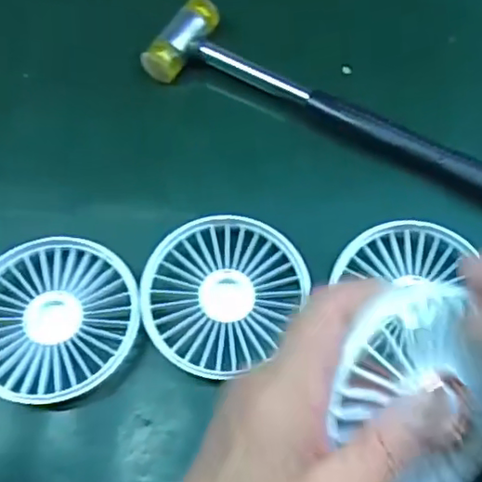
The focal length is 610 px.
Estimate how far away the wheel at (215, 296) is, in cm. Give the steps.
Opposite edges: (140, 288), (310, 288)
True size ≈ 9.3 cm
Size in pixels = 310 − 140 = 170 px
Depth = focal length × true size / size in pixels = 610 × 9.3 / 170 = 33.4 cm
